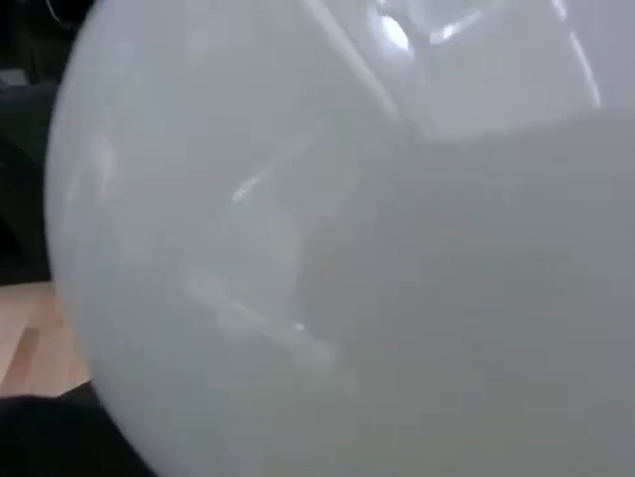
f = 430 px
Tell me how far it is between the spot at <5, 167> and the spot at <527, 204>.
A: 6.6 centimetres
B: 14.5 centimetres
B: 14.5 centimetres
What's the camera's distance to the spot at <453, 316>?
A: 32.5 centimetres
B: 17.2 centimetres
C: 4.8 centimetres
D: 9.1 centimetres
C: 4.8 centimetres
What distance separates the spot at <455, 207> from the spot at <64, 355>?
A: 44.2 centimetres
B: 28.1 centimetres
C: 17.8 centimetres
A: 44.2 centimetres
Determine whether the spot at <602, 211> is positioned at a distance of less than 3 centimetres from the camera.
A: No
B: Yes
A: No
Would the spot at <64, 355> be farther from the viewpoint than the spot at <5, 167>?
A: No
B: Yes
B: Yes
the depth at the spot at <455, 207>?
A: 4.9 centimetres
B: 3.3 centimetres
A: 4.9 centimetres
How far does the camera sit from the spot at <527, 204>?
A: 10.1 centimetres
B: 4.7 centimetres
B: 4.7 centimetres
